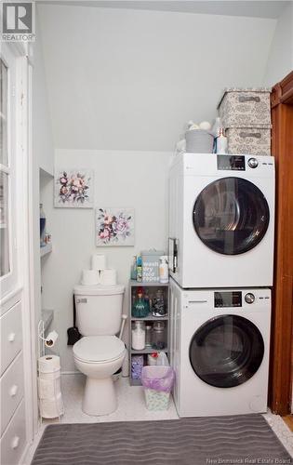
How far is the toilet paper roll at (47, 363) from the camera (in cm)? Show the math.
Opposite edges: (37, 364), (60, 364)
Physical span: about 14.6 cm
Span in the image = 60 - 37 = 23 px
Focal length: about 280 px
Depth = focal length * physical span / span in the image = 280 * 14.6 / 23 = 177.7 cm
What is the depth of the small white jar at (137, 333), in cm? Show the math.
Opposite edges: (138, 320), (138, 350)
Physical span: about 24.8 cm
Span in the image = 350 - 320 = 30 px
Depth = focal length * physical span / span in the image = 280 * 24.8 / 30 = 231.5 cm
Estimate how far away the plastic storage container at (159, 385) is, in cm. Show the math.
Opposite edges: (157, 365), (157, 410)
Physical span: about 31.8 cm
Span in the image = 410 - 365 = 45 px
Depth = focal length * physical span / span in the image = 280 * 31.8 / 45 = 197.9 cm
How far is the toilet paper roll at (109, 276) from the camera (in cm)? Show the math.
Opposite edges: (99, 277), (116, 277)
Physical span: about 14.2 cm
Span in the image = 116 - 99 = 17 px
Depth = focal length * physical span / span in the image = 280 * 14.2 / 17 = 233.9 cm
